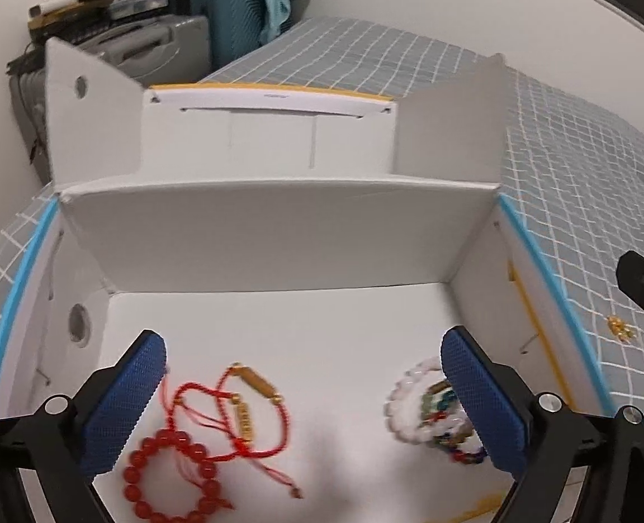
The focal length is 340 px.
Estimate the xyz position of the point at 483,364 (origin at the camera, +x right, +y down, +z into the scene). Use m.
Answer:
(0.046, 0.029, 0.087)

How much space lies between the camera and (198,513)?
16.9 cm

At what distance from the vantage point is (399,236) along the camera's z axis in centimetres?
26.4

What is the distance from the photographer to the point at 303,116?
411 millimetres

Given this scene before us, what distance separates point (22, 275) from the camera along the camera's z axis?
0.453 feet

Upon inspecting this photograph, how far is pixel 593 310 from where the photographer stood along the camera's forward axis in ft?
1.063

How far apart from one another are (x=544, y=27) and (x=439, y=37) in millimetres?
378

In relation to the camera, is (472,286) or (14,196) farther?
(14,196)

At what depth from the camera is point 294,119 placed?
1.344 ft

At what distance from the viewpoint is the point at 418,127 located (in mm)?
380

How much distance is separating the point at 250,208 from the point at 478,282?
0.198 meters

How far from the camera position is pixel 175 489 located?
0.180m

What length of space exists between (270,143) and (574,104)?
3.299ft

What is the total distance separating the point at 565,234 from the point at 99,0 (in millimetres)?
981

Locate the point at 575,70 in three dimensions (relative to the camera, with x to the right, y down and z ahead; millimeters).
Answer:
(860, -608, 776)

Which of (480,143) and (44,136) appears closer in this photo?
(480,143)

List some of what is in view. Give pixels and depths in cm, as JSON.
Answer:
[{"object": "suitcases", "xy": [221, 13], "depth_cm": 65.5}, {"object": "white box", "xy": [283, 231], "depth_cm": 24.2}]

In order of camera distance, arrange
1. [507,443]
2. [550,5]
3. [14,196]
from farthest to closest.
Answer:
[550,5] → [14,196] → [507,443]
